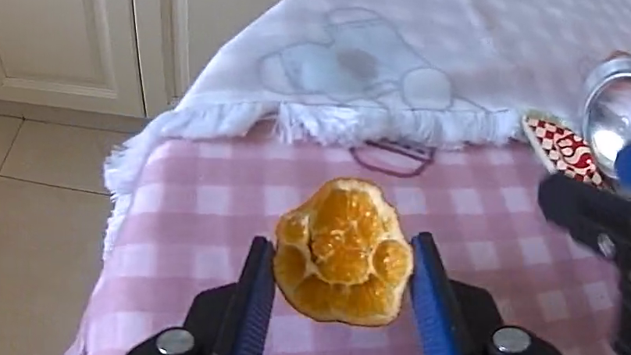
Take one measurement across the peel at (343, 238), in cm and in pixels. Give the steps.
Actual size ≈ 3.8 cm
Opposite edges: (342, 322), (345, 177)
Size in pixels = √((345 − 342)² + (322 − 177)²) = 145 px
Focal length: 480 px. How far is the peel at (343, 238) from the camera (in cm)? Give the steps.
Depth = focal length × actual size / size in pixels = 480 × 3.8 / 145 = 12.6 cm
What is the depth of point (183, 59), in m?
0.831
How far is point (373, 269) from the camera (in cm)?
11.6
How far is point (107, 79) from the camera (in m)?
0.861
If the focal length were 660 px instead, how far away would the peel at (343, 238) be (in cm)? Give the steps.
Depth = focal length × actual size / size in pixels = 660 × 3.8 / 145 = 17.3 cm
